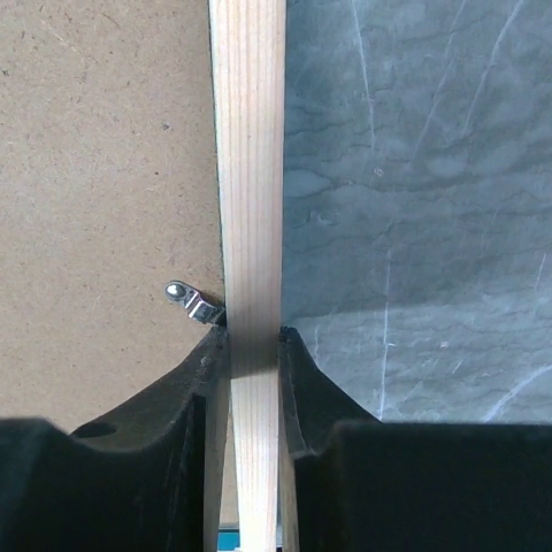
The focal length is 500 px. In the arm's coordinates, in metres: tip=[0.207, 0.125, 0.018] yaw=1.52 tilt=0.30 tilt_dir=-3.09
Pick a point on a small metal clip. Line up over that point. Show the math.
Small metal clip: at (184, 293)
Where the gripper would land: (254, 336)
Gap right in the image ≈ -0.021 m
Gap up in the image ≈ 0.012 m
Image right, in the arm's axes = (cos(yaw), sin(yaw)) = (cos(1.52), sin(1.52)) = (0.051, 0.999)
Image up, in the arm's axes = (-sin(yaw), cos(yaw)) = (-0.999, 0.051)
Move = gap right × image right + gap up × image up = -0.021 × (0.051, 0.999) + 0.012 × (-0.999, 0.051) = (-0.013, -0.020) m
New position = tip + move = (0.207, 0.125) + (-0.013, -0.020) = (0.194, 0.105) m
Distance to move = √((-0.013)² + (-0.020)²) = 0.024 m
Already lined up (within 0.02 m)? 0.024 ≥ 0.02, so no
